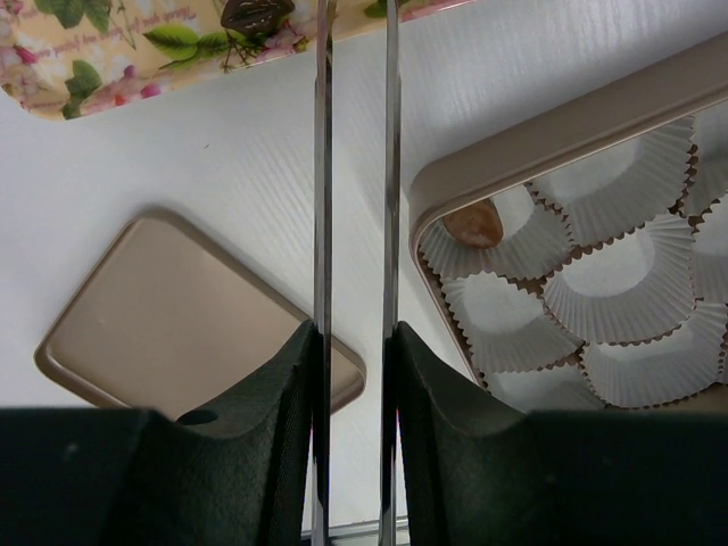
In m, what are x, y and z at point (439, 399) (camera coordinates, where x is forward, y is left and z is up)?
(0.082, -0.014, -0.023)

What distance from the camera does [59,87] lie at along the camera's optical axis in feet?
0.73

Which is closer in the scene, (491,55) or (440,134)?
(491,55)

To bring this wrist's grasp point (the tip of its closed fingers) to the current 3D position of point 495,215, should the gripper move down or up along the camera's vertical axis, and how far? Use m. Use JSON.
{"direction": "up", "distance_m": 0.048}

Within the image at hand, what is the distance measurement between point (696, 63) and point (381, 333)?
0.680ft

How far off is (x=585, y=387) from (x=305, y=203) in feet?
0.66

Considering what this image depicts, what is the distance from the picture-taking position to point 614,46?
7.55 inches

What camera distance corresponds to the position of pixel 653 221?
21.6 centimetres

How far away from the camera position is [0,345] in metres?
0.34

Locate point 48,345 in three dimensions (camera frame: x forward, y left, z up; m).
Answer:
(0.326, 0.234, -0.051)

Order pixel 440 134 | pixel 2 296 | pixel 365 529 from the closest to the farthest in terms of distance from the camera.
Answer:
pixel 440 134
pixel 2 296
pixel 365 529

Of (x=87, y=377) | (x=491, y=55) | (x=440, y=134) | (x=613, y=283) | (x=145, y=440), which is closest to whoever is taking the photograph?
(x=145, y=440)

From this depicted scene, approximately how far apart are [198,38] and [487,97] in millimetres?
137

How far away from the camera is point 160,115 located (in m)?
0.23

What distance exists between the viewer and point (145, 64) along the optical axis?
21.3 cm

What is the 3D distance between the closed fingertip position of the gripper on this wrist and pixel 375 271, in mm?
119

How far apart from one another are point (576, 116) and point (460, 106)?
53 millimetres

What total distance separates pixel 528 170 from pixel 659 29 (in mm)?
91

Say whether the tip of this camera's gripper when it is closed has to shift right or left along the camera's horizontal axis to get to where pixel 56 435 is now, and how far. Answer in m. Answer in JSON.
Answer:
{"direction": "left", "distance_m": 0.020}

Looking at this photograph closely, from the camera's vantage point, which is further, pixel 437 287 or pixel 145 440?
pixel 437 287

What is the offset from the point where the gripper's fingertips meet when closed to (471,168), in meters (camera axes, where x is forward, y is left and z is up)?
(0.045, -0.050, 0.065)

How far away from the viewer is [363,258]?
263mm

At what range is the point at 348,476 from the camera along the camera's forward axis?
0.38m

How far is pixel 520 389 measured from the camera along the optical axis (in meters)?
0.28

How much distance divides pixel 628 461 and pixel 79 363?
0.39 m

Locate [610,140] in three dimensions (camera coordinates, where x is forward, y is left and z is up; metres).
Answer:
(0.161, -0.089, 0.049)

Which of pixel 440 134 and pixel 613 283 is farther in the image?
pixel 613 283
